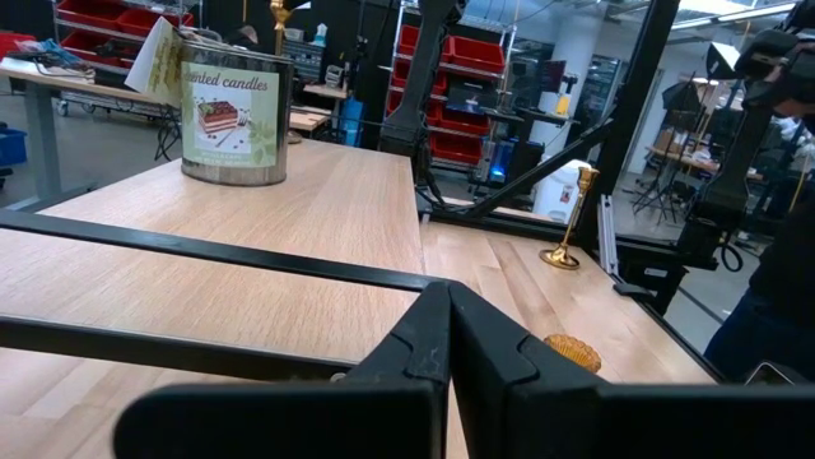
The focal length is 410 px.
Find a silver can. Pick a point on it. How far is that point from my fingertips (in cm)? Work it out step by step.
Where the fingertips would meet: pixel (449, 305), depth ≈ 11.0 cm
Silver can: pixel (236, 80), depth ≈ 27.2 cm
Ahead = object depth - fingertip depth = 27.2 - 11.0 = 16.2 cm
Right of the fingertips ≈ -12.6 cm
Down from the fingertips ≈ -12.0 cm
Distance = √(ahead² + right² + down²) = √(16.2² + (-12.6)² + (-12.0)²) = 23.8 cm
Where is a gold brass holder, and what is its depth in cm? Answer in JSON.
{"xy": [555, 256], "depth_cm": 70.4}
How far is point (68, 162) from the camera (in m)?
2.81
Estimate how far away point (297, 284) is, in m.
0.18
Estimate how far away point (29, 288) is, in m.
0.15
